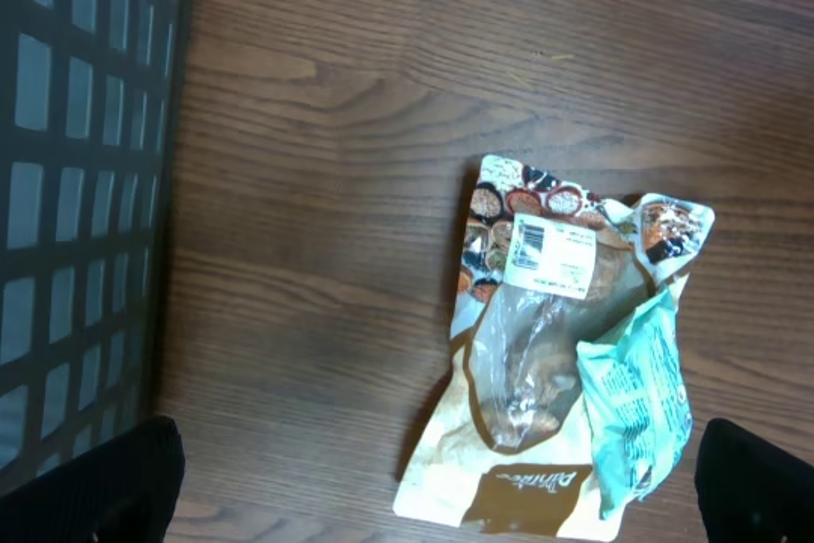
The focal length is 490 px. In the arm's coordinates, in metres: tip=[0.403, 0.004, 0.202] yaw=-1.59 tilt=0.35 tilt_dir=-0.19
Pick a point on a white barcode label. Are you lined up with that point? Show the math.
White barcode label: pixel (549, 266)
Going straight down, the gripper lands at: (411, 290)
Offset right in the picture ≈ 0.076 m
Offset up in the picture ≈ 0.018 m
Picture right, in the arm's axes = (cos(yaw), sin(yaw)) = (cos(-1.59), sin(-1.59)) = (-0.019, -1.000)
Picture up, in the arm's axes = (-sin(yaw), cos(yaw)) = (1.000, -0.019)
Move = offset right * picture right + offset up * picture up = 0.076 * (-0.019, -1.000) + 0.018 * (1.000, -0.019) = (0.017, -0.076) m
New position = tip + move = (0.403, 0.004) + (0.017, -0.076) = (0.420, -0.072) m
Length of the move = sqrt(0.017^2 + (-0.076)^2) = 0.078 m
Lined up (within 0.02 m)? 0.078 >= 0.02, so no
